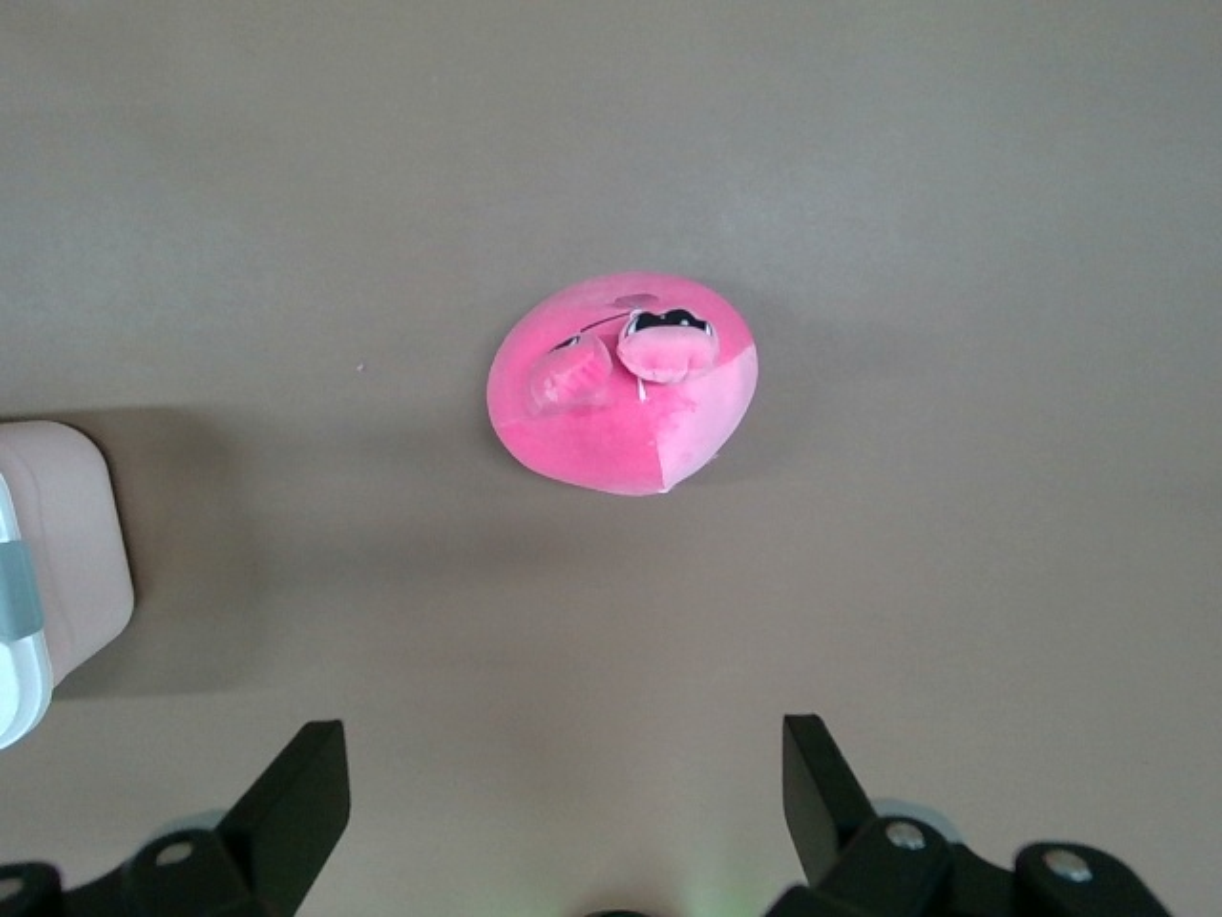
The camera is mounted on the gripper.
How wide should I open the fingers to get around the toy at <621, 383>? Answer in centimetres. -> 17.3 centimetres.
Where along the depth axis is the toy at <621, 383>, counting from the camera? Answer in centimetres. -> 43.3 centimetres.
